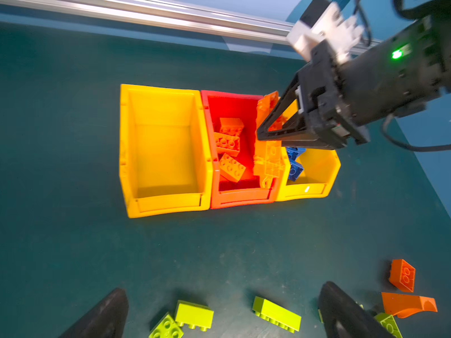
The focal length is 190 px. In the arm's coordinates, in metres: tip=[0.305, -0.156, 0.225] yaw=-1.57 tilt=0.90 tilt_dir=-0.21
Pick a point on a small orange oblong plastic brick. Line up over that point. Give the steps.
Small orange oblong plastic brick: pixel (401, 305)
Where the gripper would land: (180, 278)
Error right in the picture ≈ 0.380 m
Error up in the picture ≈ -0.044 m
Picture right, in the arm's axes = (cos(yaw), sin(yaw)) = (cos(-1.57), sin(-1.57)) = (0.001, -1.000)
Picture up, in the arm's axes = (-sin(yaw), cos(yaw)) = (1.000, 0.001)
Move = error right * picture right + error up * picture up = 0.380 * (0.001, -1.000) + (-0.044) * (1.000, 0.001) = (-0.044, -0.380) m
New position = tip + move = (0.305, -0.156) + (-0.044, -0.380) = (0.261, -0.536) m
Distance to move = sqrt((-0.044)^2 + (-0.380)^2) = 0.383 m
Lined up before the move (within 0.02 m)? 0.383 >= 0.02, so no
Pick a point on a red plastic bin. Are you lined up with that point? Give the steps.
Red plastic bin: pixel (222, 104)
Where the gripper would land: (180, 278)
Error right in the picture ≈ 0.047 m
Error up in the picture ≈ 0.263 m
Picture right, in the arm's axes = (cos(yaw), sin(yaw)) = (cos(-1.57), sin(-1.57)) = (0.001, -1.000)
Picture up, in the arm's axes = (-sin(yaw), cos(yaw)) = (1.000, 0.001)
Move = error right * picture right + error up * picture up = 0.047 * (0.001, -1.000) + 0.263 * (1.000, 0.001) = (0.263, -0.047) m
New position = tip + move = (0.305, -0.156) + (0.263, -0.047) = (0.568, -0.203) m
Distance to move = sqrt(0.263^2 + (-0.047)^2) = 0.267 m
Lined up (within 0.02 m)? 0.267 >= 0.02, so no
